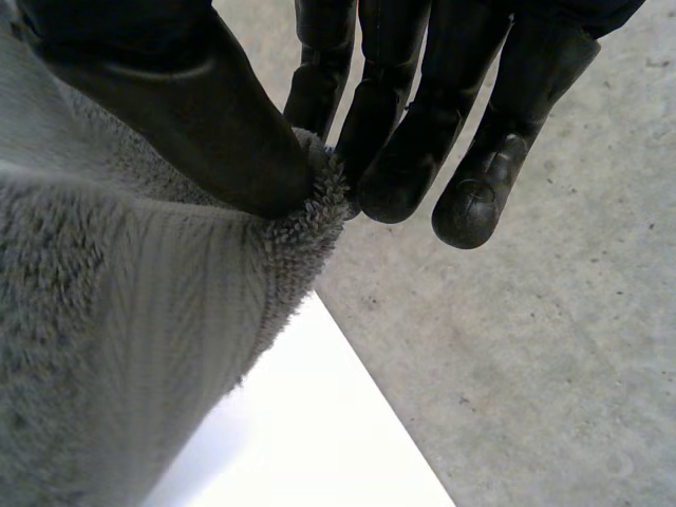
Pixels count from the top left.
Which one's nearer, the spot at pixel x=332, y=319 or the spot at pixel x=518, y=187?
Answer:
the spot at pixel x=518, y=187
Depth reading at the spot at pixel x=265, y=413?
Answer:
45.0 centimetres
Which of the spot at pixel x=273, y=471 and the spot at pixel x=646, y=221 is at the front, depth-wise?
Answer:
the spot at pixel x=273, y=471
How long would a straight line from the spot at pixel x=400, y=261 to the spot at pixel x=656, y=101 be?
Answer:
38.7 centimetres
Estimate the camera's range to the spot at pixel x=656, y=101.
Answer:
51.2 centimetres
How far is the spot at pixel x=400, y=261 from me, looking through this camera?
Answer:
66.0 centimetres
